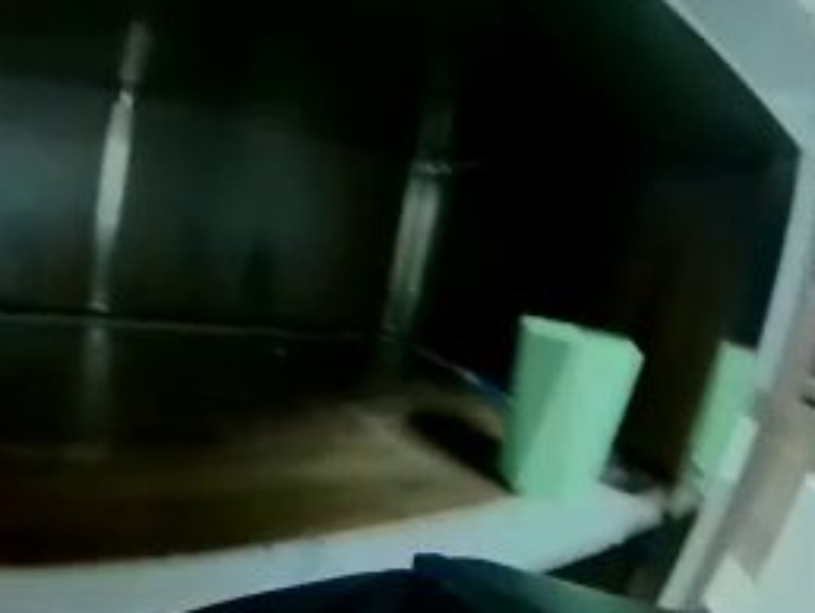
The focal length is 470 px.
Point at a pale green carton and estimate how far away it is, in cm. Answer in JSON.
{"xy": [573, 406], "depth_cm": 23.2}
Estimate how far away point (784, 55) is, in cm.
18.2
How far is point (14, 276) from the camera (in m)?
0.394
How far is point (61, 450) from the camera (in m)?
0.200
